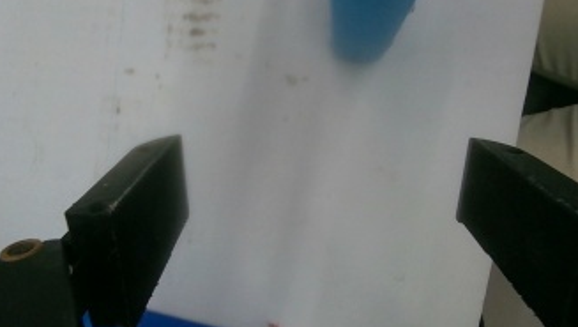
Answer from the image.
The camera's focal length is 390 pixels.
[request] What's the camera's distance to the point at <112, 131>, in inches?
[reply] Roughly 11.7 in
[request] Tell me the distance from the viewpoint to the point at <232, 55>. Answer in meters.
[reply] Roughly 0.282 m
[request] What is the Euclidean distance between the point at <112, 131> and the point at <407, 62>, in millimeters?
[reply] Roughly 228 mm
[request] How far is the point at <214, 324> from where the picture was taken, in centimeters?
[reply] Roughly 30.2 cm
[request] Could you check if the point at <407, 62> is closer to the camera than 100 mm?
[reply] No
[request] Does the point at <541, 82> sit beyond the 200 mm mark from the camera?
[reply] Yes
